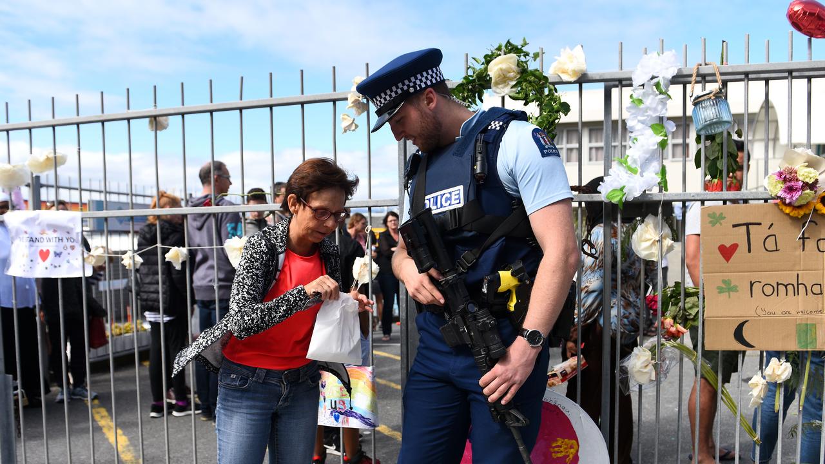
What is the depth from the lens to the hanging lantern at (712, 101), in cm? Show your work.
Edges: (697, 64), (716, 134)
Real span parallel to the image plane ≈ 31.0 cm
Span in the image = √((716 − 697)² + (134 − 64)²) = 73 px
Focal length ≈ 610 px
Depth = focal length × real span ÷ span in the image = 610 × 31.0 ÷ 73 = 259.0 cm
